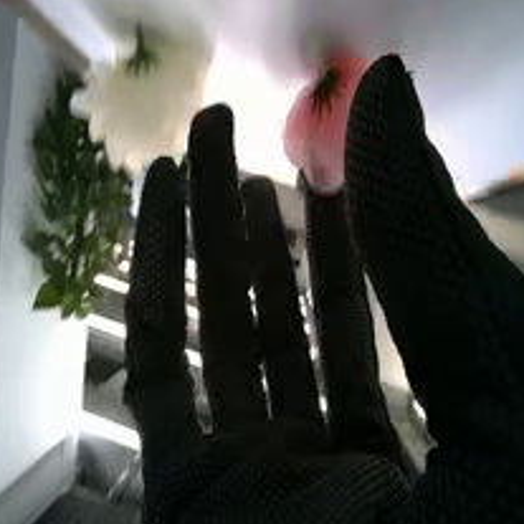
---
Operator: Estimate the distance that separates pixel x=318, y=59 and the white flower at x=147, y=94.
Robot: 9.1 centimeters
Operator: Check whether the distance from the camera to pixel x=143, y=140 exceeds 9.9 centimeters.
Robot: Yes
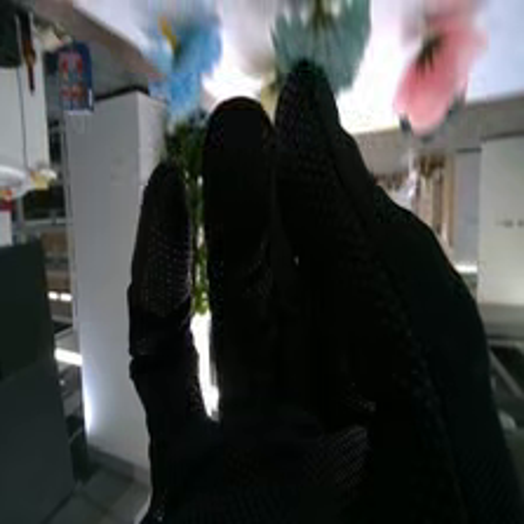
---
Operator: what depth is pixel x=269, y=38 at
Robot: 17.7 centimeters
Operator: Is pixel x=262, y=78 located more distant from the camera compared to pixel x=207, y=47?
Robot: Yes
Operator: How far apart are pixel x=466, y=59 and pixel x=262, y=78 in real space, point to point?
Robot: 14.4 centimeters
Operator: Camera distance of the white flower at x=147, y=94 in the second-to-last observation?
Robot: 15.4 centimeters
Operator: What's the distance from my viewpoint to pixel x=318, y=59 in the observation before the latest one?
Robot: 14.5 centimeters
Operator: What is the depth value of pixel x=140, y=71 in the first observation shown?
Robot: 15.6 centimeters
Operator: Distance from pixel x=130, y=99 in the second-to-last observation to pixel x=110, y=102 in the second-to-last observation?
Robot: 1.1 centimeters
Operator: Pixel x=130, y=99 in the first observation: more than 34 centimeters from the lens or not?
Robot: No
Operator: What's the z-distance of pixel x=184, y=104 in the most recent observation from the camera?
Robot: 16.6 centimeters
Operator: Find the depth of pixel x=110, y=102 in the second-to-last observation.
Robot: 15.4 centimeters
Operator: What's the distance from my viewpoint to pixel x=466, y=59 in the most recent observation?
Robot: 16.5 centimeters
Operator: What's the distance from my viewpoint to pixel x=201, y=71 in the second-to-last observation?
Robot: 16.4 centimeters
